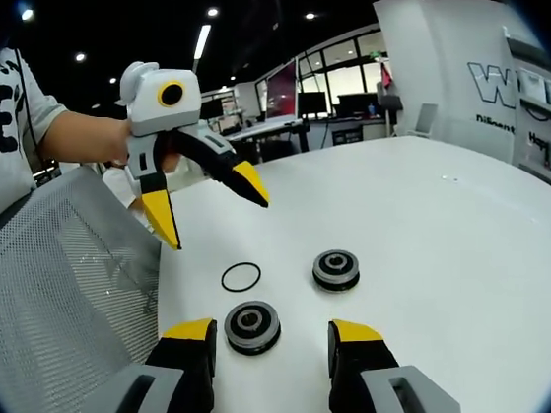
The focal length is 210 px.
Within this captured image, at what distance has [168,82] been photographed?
0.153 m

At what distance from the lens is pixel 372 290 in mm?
162

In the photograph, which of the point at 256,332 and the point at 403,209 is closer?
the point at 256,332

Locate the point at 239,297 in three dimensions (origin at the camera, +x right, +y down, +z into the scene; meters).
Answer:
(-0.034, 0.085, 0.182)

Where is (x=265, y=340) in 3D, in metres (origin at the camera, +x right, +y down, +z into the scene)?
(-0.006, 0.091, 0.121)

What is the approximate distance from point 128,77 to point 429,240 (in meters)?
0.380

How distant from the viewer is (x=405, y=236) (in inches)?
8.66

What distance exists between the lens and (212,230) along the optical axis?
1.024 ft

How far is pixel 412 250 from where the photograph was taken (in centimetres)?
19.5

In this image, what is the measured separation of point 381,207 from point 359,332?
0.255 m

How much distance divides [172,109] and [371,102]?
3.215m

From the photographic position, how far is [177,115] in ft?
0.600

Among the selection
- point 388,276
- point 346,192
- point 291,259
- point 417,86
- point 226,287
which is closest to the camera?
point 388,276

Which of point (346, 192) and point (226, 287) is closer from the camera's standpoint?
point (226, 287)

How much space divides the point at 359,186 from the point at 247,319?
1.070 ft

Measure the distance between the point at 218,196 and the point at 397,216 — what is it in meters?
0.353

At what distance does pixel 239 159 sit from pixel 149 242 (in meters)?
0.225

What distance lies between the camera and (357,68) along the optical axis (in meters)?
3.013

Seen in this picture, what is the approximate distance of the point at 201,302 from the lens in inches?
7.12

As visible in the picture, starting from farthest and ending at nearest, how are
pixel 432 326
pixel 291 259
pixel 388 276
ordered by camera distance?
pixel 291 259 → pixel 388 276 → pixel 432 326

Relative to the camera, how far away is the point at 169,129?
0.192 meters

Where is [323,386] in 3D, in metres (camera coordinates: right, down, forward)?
(0.032, 0.115, 0.094)

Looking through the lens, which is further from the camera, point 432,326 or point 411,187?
point 411,187
